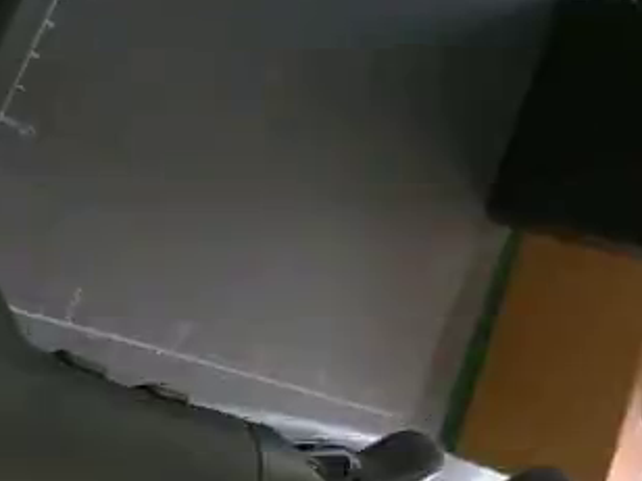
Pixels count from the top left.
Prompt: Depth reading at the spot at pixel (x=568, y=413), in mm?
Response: 621

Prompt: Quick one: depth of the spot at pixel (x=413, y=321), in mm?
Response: 501

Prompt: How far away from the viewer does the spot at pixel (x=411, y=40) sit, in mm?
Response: 437

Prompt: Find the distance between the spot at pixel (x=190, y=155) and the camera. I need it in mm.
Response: 340

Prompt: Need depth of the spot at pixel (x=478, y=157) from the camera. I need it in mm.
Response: 522

